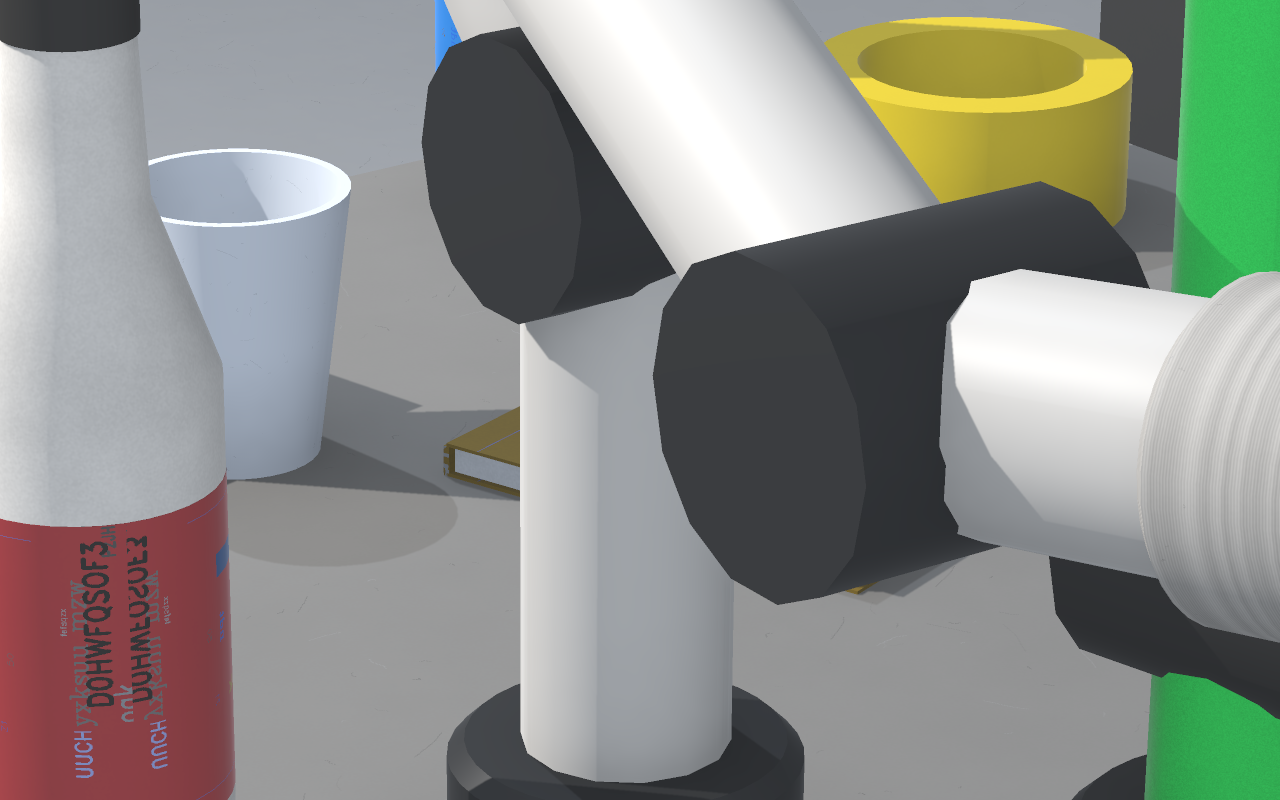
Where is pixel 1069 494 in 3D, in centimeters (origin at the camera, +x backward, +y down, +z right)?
(-72.4, 1.6, 7.1)

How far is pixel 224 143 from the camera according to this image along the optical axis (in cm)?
411.1

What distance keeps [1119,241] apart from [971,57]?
718mm

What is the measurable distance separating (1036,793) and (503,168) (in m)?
0.228

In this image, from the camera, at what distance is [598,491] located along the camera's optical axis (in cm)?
95.5

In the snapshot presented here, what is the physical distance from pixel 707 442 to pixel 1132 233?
68.0 cm

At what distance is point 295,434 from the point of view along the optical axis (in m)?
1.233

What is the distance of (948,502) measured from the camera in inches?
29.35

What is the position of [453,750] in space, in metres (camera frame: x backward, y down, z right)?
(-1.000, 0.080, -0.043)

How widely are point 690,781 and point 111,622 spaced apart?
0.468 feet

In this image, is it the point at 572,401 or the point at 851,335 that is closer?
the point at 851,335

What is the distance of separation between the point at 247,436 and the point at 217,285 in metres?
0.049

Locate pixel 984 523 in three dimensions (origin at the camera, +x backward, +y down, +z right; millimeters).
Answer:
(-745, 21, 59)

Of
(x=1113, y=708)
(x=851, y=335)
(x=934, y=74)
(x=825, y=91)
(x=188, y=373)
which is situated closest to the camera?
(x=851, y=335)

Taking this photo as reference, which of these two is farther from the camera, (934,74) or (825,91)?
(934,74)

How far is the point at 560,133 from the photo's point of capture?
0.908 meters

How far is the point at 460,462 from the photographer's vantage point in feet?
4.046

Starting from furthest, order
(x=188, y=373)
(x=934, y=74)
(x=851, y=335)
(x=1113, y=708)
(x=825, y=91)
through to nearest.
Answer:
(x=934, y=74) > (x=1113, y=708) > (x=188, y=373) > (x=825, y=91) > (x=851, y=335)

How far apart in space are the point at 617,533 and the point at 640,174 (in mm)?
157

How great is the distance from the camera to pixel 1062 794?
1.054m

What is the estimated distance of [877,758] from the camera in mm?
1071

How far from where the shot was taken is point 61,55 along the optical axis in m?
0.889

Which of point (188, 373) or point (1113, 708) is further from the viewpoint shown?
point (1113, 708)
